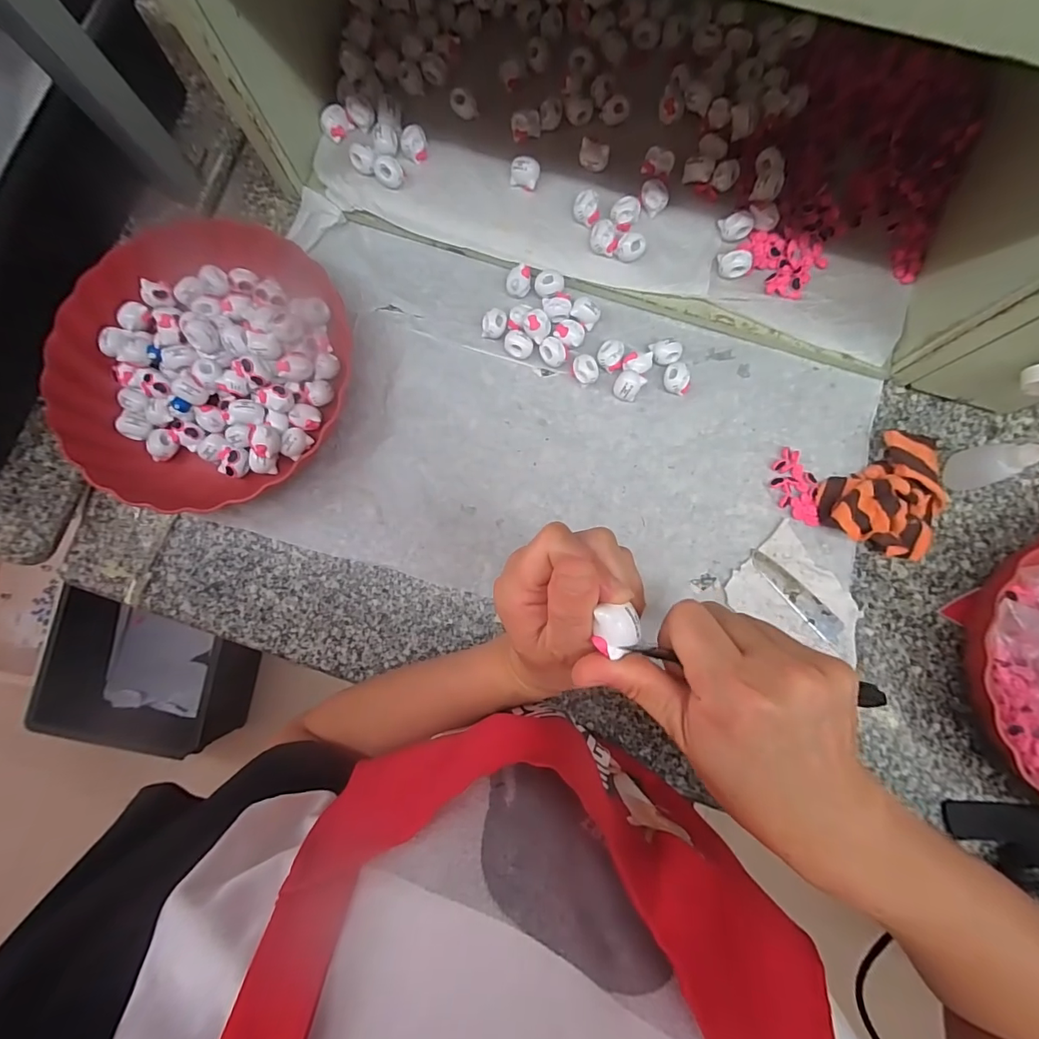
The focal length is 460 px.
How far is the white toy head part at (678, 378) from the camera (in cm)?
39.9
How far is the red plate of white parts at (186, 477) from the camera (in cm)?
39.2
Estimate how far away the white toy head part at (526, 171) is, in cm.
40.9
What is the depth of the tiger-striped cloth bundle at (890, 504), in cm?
38.2
